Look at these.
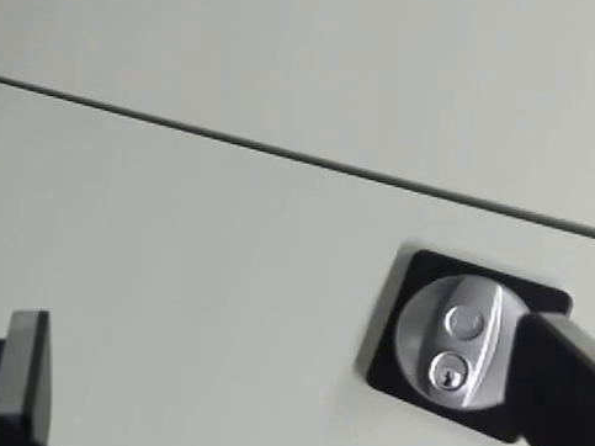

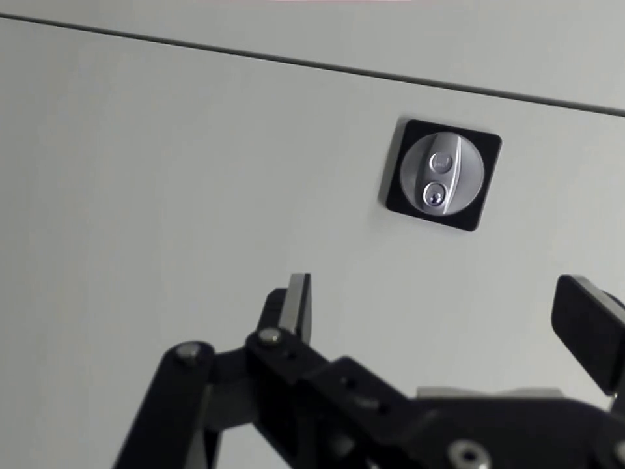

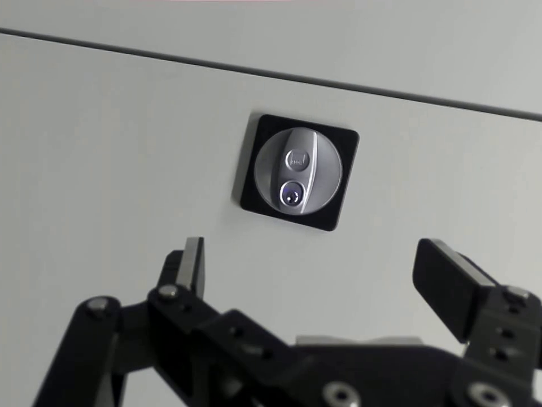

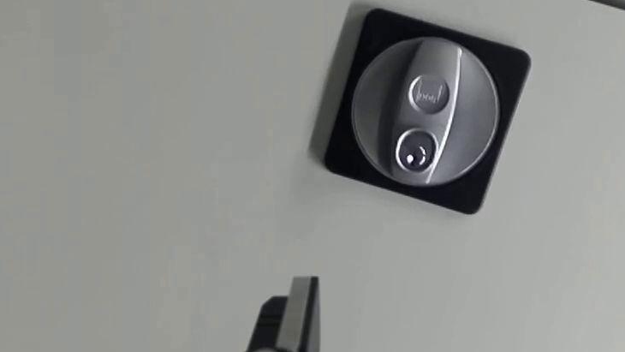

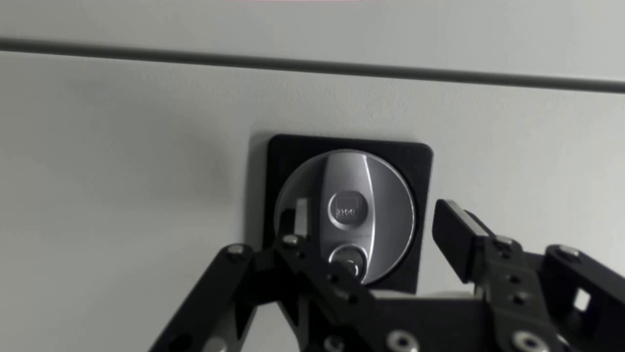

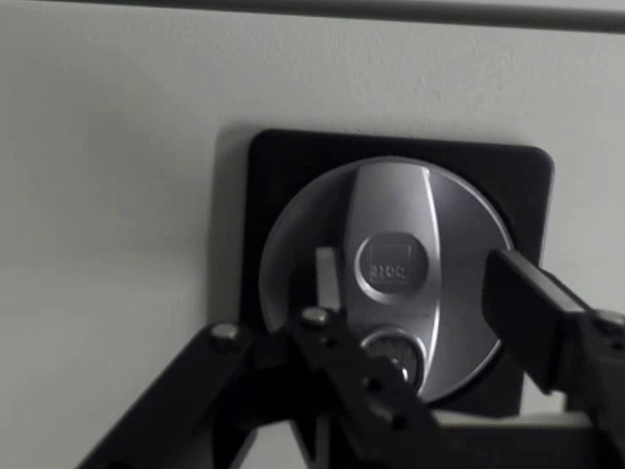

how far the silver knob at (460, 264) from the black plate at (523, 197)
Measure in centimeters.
roughly 2.6 cm
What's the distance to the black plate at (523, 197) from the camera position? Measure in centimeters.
roughly 16.4 cm
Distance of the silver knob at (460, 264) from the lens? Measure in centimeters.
roughly 16.5 cm
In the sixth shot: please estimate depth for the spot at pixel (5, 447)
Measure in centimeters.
roughly 18.9 cm
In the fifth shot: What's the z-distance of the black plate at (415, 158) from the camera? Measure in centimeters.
roughly 17.4 cm
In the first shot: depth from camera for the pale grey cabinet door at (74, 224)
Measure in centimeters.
roughly 61.6 cm
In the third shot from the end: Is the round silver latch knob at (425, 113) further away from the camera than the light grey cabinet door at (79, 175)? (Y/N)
N
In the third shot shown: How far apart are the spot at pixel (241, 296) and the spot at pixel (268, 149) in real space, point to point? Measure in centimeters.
roughly 13.5 cm
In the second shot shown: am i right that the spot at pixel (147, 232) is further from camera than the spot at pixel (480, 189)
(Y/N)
Y
